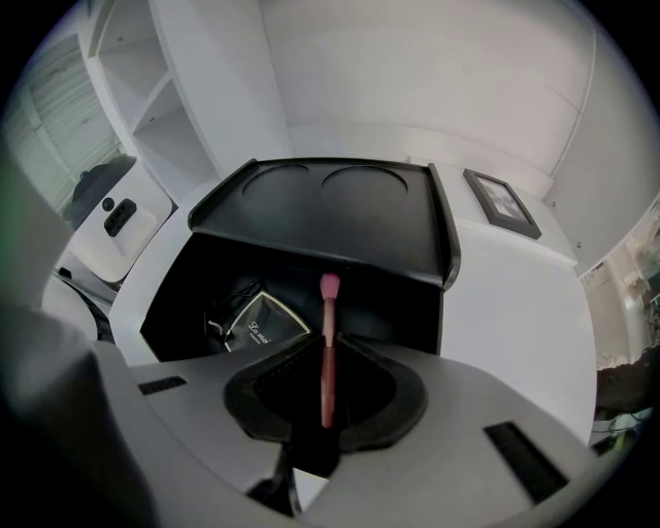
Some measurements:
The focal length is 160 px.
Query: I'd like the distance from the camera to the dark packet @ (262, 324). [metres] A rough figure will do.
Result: 0.12 m
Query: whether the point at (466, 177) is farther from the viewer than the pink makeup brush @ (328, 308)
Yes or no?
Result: yes
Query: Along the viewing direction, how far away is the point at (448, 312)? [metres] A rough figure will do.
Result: 0.13 m
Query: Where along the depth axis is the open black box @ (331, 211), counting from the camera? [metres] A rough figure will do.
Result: 0.12 m
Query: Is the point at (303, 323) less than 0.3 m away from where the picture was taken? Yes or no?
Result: yes
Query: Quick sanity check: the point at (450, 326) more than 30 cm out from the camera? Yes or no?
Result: no
